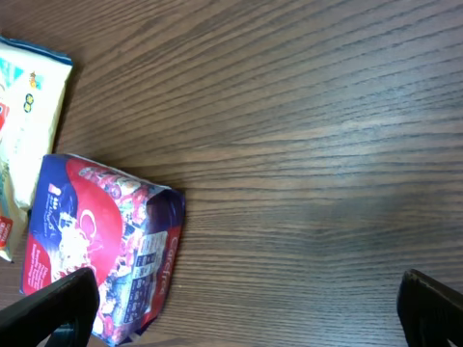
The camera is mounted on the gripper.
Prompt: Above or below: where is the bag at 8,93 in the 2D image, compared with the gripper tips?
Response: Above.

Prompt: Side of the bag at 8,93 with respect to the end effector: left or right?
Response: Left.

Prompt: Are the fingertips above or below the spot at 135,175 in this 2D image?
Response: Below.

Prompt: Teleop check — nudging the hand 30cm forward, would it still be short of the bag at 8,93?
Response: No.

